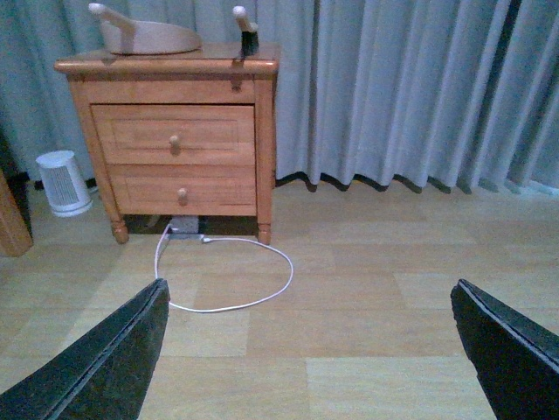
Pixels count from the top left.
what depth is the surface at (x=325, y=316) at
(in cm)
Roughly 80 centimeters

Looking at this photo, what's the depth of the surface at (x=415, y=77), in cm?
Roughly 106 centimeters

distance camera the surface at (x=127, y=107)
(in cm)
Roughly 81 centimeters

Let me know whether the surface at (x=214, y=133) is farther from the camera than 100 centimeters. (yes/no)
No

